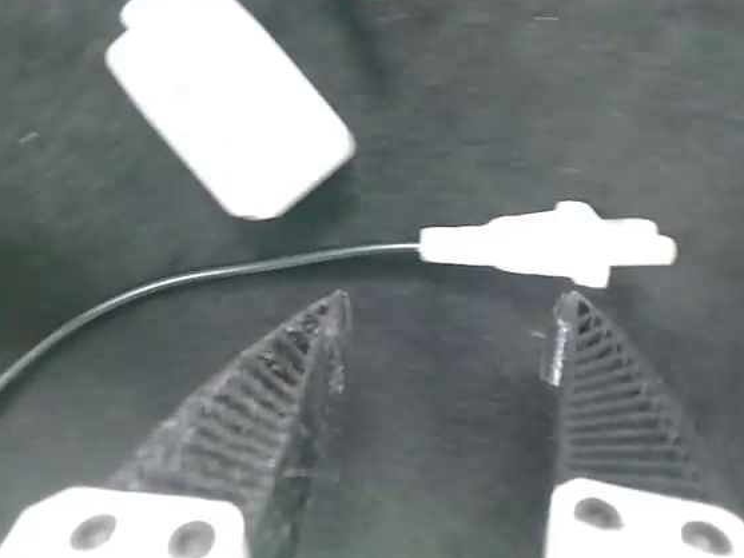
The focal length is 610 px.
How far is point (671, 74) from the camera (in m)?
0.151
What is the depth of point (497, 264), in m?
0.145
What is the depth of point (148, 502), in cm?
7.6
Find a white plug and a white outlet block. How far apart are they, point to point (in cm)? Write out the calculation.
White plug: pixel (545, 244), depth ≈ 13.9 cm
White outlet block: pixel (229, 98), depth ≈ 13.4 cm
Difference in the image plane ≈ 7.8 cm
Depth difference = 13.9 - 13.4 = 0.5 cm
Distance = sqrt(difference in the image plane^2 + depth difference^2) = sqrt(7.8^2 + 0.5^2) = 7.8 cm
